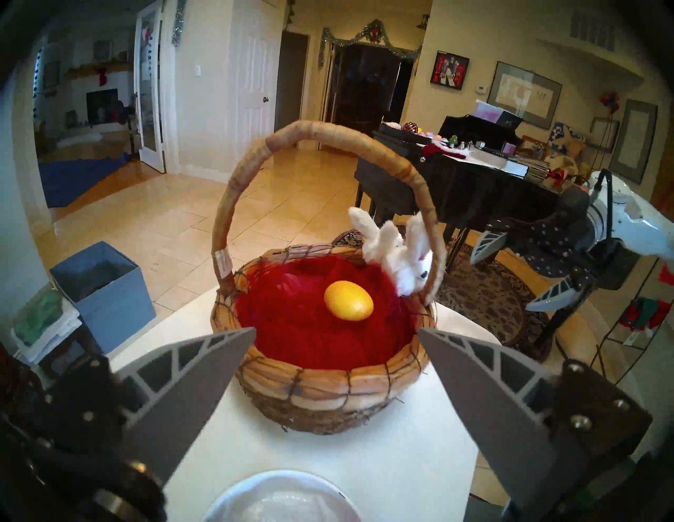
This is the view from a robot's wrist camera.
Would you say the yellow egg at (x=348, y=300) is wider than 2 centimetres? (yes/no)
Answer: yes
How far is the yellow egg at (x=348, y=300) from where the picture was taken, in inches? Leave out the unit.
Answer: 10.2
